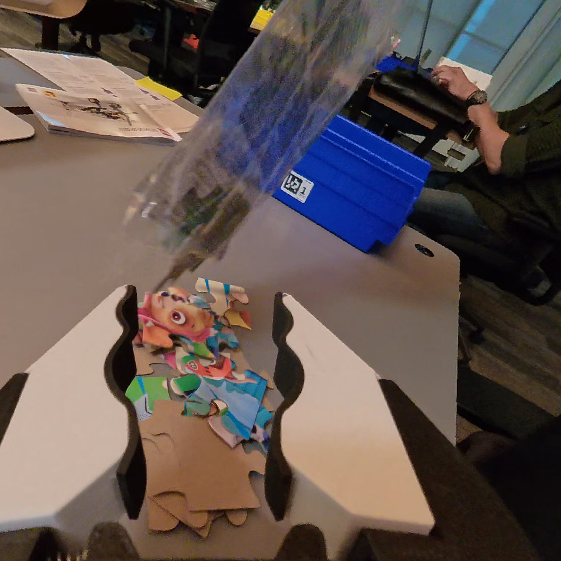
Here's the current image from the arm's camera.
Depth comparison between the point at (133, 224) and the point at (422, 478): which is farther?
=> point at (133, 224)
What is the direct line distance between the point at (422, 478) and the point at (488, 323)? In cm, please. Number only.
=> 270.6
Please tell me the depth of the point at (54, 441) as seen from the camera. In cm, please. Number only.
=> 6.5
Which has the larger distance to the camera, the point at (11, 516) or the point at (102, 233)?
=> point at (102, 233)
